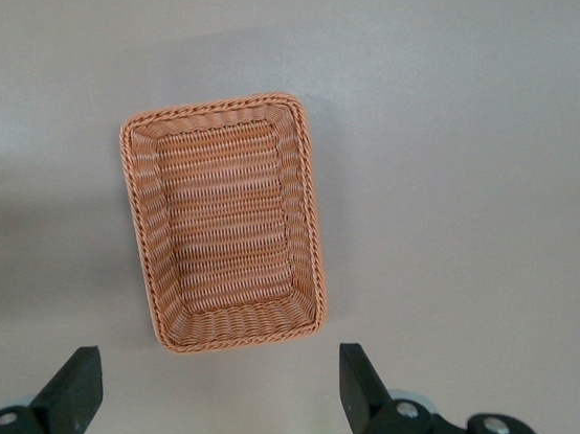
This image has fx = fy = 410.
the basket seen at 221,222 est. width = 24 centimeters
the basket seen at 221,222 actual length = 34 centimeters
